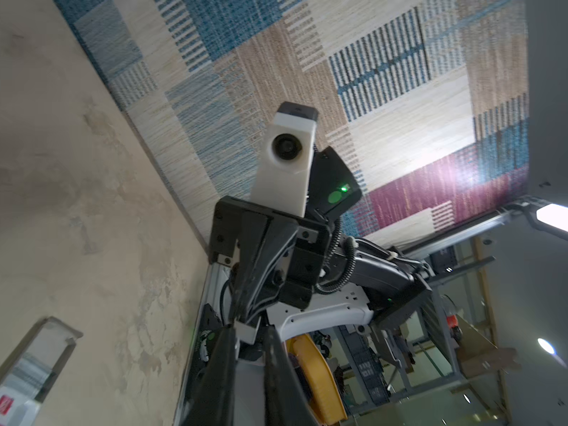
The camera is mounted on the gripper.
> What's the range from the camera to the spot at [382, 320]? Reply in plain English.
From the lens, the spot at [382, 320] is about 467 mm away.
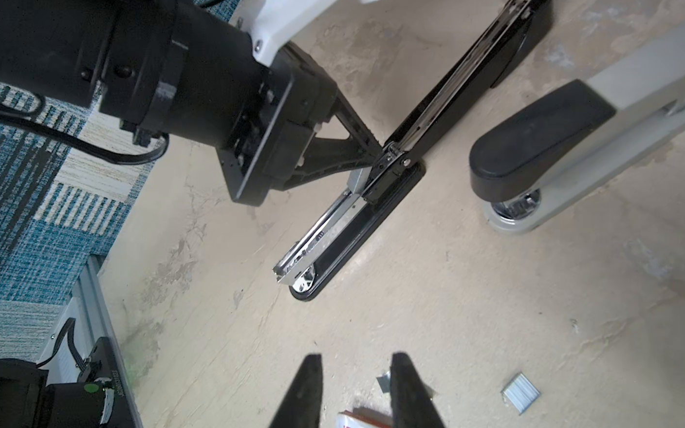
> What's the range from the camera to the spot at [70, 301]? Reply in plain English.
From the lens, the spot at [70, 301] is about 642 mm away.
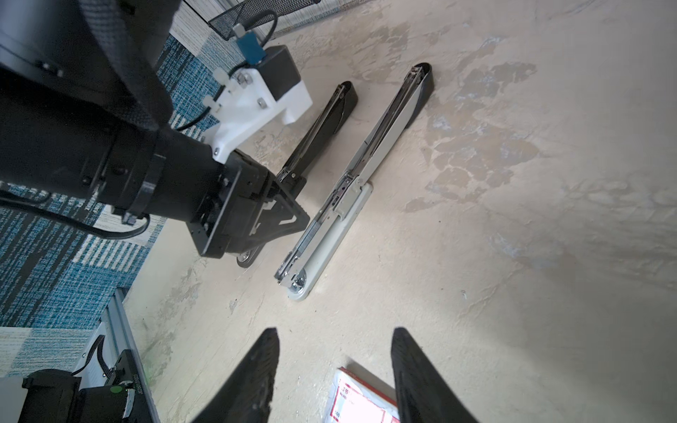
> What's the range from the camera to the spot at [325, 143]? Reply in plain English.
From the lens, the spot at [325, 143] is about 350 mm away.
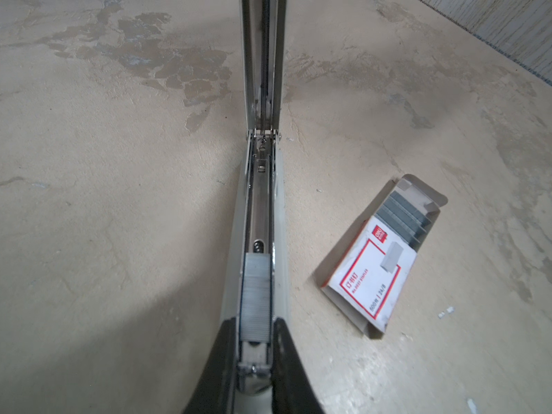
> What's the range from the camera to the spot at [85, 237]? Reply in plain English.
From the lens, the spot at [85, 237] is about 130 mm away.
